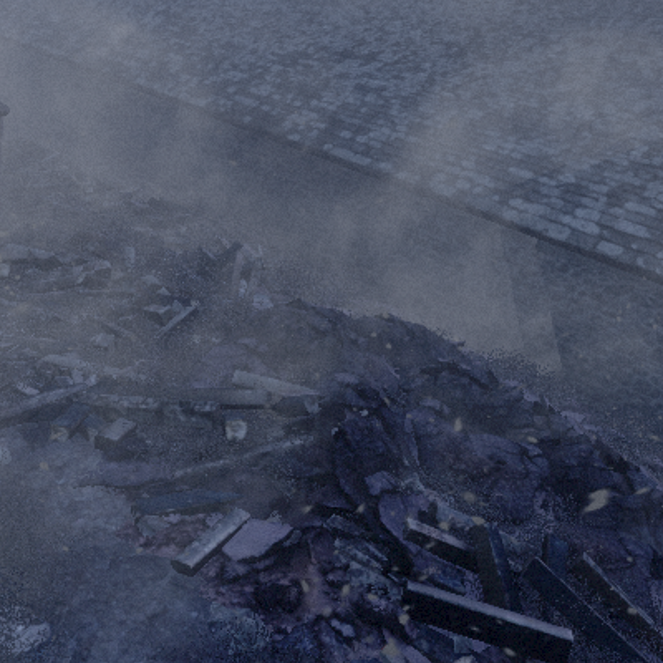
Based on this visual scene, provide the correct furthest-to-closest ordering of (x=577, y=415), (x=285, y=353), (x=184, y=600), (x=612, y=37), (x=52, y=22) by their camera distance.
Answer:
(x=52, y=22)
(x=612, y=37)
(x=577, y=415)
(x=285, y=353)
(x=184, y=600)

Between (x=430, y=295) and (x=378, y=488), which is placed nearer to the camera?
(x=378, y=488)

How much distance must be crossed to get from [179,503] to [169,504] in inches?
3.6

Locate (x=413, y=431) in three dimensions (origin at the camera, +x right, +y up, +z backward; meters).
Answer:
(1.07, -1.29, -6.78)

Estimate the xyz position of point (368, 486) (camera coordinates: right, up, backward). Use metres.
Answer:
(0.39, -1.58, -5.40)

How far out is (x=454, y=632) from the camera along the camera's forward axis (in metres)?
4.43

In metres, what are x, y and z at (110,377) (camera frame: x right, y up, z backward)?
(-2.70, -0.56, -6.69)

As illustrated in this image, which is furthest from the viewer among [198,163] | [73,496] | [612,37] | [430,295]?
[198,163]

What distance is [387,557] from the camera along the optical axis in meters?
5.16

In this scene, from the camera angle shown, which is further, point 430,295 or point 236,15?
point 236,15

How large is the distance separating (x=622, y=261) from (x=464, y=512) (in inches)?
241

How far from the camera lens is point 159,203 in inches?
565

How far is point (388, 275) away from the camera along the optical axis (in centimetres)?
1291

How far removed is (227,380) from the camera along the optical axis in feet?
22.9

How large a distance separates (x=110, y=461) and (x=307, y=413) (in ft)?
6.97

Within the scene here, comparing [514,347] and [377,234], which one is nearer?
[514,347]

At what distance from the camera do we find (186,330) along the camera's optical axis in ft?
27.6

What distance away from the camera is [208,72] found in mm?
17660

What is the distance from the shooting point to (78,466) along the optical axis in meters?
5.47

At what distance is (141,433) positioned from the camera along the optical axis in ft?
19.7

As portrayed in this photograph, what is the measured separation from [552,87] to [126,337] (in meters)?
11.4

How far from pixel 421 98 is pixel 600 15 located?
5.55m

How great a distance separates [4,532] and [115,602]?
972mm
